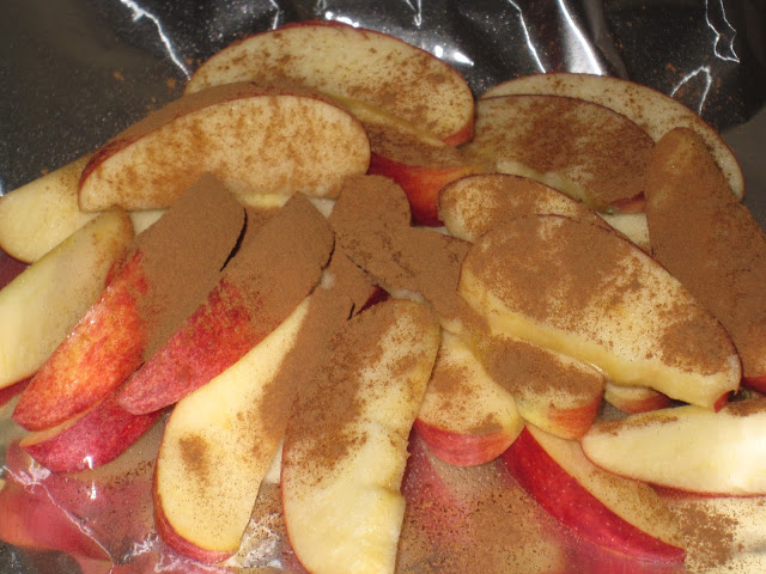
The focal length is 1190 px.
Find the distance between the apple slice at pixel [228, 147] and the camera.
=> 28.7 cm
need width of the apple slice at pixel [228, 147]
=> 2.6 cm
Please, the length of the apple slice at pixel [228, 147]?
=> 6.8 cm
